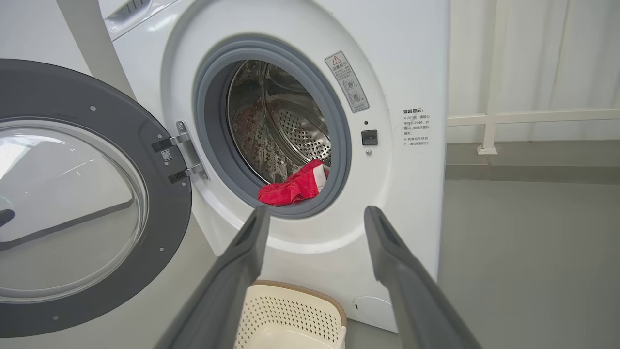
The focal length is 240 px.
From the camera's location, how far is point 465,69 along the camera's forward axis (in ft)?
2.601

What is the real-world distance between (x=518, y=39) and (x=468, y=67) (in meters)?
0.156

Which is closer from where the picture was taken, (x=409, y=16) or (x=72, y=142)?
(x=409, y=16)

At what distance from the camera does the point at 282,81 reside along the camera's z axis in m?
0.631

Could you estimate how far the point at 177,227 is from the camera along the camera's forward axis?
19.03 inches

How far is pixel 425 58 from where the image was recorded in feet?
0.782

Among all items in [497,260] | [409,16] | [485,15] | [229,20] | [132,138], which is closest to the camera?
[409,16]

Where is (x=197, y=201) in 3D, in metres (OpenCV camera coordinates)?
(-0.265, 0.065, 0.549)

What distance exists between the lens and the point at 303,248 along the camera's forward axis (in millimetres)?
475

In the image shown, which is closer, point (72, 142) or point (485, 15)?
point (72, 142)

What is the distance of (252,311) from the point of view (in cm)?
52.5

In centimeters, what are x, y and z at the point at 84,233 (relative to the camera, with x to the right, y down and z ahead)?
(-37.6, 9.9, 37.4)

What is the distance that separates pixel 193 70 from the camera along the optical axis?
1.297ft

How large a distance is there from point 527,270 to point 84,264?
2.992 ft

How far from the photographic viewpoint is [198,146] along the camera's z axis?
0.482 metres

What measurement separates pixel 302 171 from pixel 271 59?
0.237 m

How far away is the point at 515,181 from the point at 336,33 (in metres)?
0.897

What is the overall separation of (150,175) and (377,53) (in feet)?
1.427

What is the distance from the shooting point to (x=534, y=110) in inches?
30.67

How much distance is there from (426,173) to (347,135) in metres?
0.114

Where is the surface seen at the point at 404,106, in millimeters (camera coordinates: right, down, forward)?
(107, -77, 267)

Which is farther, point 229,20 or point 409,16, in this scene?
point 229,20

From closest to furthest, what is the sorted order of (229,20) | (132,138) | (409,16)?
1. (409,16)
2. (229,20)
3. (132,138)
